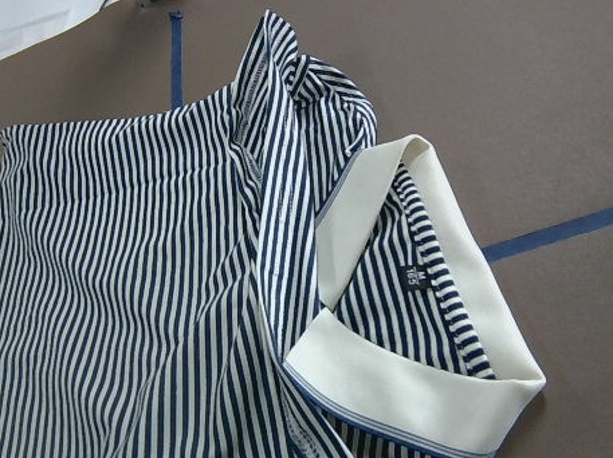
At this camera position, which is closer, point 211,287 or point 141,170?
point 211,287

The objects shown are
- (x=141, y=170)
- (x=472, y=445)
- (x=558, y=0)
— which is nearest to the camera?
(x=472, y=445)

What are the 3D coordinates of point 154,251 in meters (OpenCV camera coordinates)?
(-0.100, 0.015, 0.408)

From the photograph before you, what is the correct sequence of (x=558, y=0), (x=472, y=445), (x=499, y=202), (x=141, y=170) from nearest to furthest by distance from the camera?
1. (x=472, y=445)
2. (x=499, y=202)
3. (x=558, y=0)
4. (x=141, y=170)

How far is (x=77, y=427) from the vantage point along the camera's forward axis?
35.4cm

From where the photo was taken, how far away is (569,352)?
0.285m

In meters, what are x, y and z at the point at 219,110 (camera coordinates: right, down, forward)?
(-0.064, -0.087, 0.454)

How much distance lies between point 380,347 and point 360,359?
0.040 feet

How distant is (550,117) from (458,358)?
0.162 metres

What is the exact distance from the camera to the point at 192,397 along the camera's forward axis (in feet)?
1.086

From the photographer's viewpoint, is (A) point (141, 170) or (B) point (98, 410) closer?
(B) point (98, 410)

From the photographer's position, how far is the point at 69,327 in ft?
1.313

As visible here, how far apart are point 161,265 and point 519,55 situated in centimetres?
26.7

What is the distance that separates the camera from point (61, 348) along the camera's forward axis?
39.0 centimetres

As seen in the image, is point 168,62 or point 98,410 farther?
point 168,62

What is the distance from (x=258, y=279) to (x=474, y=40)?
0.227 meters

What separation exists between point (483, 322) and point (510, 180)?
94 mm

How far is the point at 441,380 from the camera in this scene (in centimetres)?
28.8

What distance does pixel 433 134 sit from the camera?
1.276 ft

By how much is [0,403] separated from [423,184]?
29.0cm

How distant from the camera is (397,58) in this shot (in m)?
0.440

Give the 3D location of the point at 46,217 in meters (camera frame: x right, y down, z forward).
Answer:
(-0.194, -0.008, 0.464)

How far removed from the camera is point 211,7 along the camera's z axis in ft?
1.848
